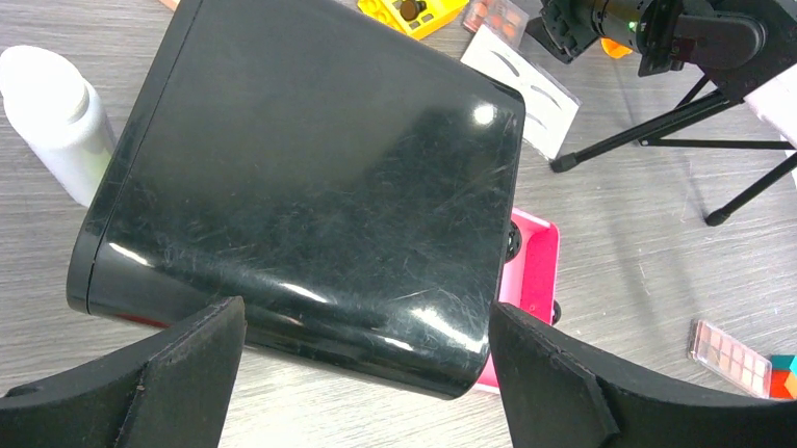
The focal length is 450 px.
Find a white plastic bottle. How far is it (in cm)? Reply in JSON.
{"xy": [54, 109], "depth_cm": 21.8}
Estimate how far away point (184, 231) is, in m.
0.178
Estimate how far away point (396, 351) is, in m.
0.204
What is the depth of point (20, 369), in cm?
30.2
